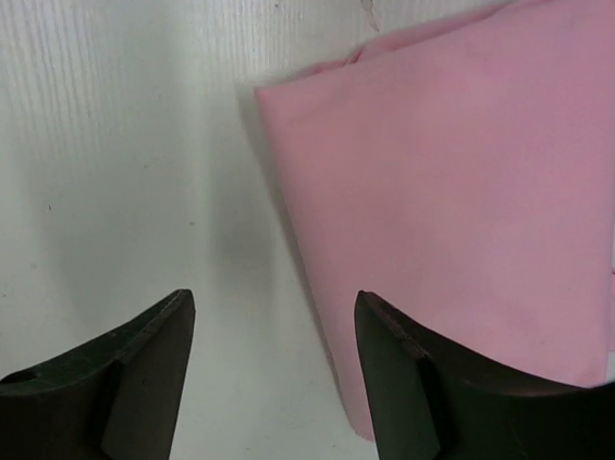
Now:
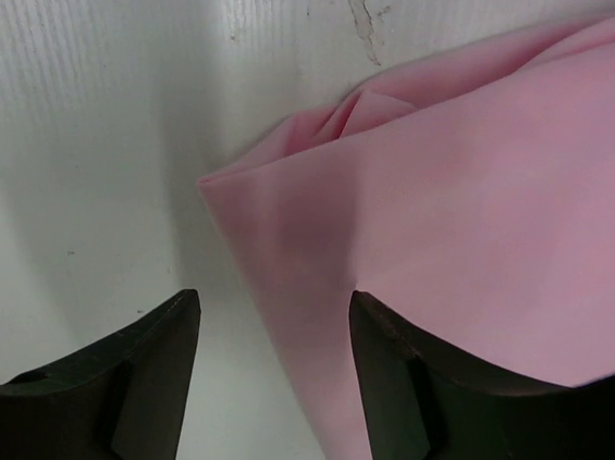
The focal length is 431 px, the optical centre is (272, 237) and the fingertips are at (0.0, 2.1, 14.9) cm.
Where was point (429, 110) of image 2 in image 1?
[421, 44]
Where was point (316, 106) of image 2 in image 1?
[332, 58]
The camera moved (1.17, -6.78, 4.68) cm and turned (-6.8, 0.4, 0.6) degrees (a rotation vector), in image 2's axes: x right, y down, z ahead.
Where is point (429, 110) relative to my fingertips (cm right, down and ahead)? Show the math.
Match in image 1: (421, 44)
Lens distortion: small
With the camera's turn undone = (421, 44) rotated by (6.8, -0.4, -0.6) degrees = (425, -22)
Shift in y = -22 - 110 = -132 px
Pixels from centre = -22 - 237 = -259 px
Depth = (focal length × move down - pixels from centre × move ahead) / shift = (431 × (-6.78) - (-259) × 4.68) / (-132) = (-2922.18 - (-1212.12)) / (-132) = -1710.06 / (-132) = 13.0 cm
Right of the camera = (x - centre x) × depth / focal length = (429 - 272) × 13.0 / 431 = 4.7 cm
Down from the camera = (y - centre y) × depth / focal length = (110 - 237) × 13.0 / 431 = -3.8 cm
Offset = (right, down, depth) - fingertips = (4.7, -3.8, 13.0) - (0.0, 2.1, 14.9) = (4.7, -5.9, -1.9) cm
If I closed now, would that point be between the fingertips? no
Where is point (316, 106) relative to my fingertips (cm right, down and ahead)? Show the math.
Match in image 1: (332, 58)
Lens distortion: small
With the camera's turn undone = (332, 58) rotated by (6.8, -0.4, -0.6) degrees = (330, -6)
Shift in y = -6 - 106 = -112 px
Pixels from centre = -6 - 237 = -243 px
Depth = (focal length × move down - pixels from centre × move ahead) / shift = (431 × (-6.78) - (-243) × 4.68) / (-112) = (-2922.18 - (-1137.24)) / (-112) = -1784.94 / (-112) = 15.9 cm
Right of the camera = (x - centre x) × depth / focal length = (316 - 272) × 15.9 / 431 = 1.6 cm
Down from the camera = (y - centre y) × depth / focal length = (106 - 237) × 15.9 / 431 = -4.8 cm
Offset = (right, down, depth) - fingertips = (1.6, -4.8, 15.9) - (0.0, 2.1, 14.9) = (1.6, -6.9, 1.0) cm
If I closed now, would that point be between the fingertips? no
